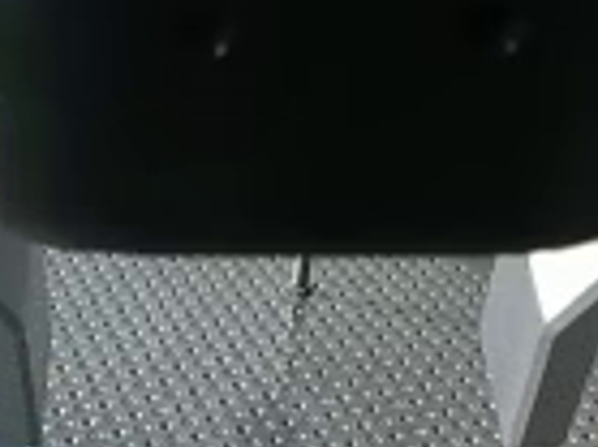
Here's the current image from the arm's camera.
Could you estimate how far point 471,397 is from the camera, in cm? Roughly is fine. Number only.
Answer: 81
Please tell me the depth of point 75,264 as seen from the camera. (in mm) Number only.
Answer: 893
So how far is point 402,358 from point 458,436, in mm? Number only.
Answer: 84
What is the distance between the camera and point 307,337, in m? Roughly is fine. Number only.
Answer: 0.85
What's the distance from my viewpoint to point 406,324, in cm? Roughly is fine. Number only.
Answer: 88
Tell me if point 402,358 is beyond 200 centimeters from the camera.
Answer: No
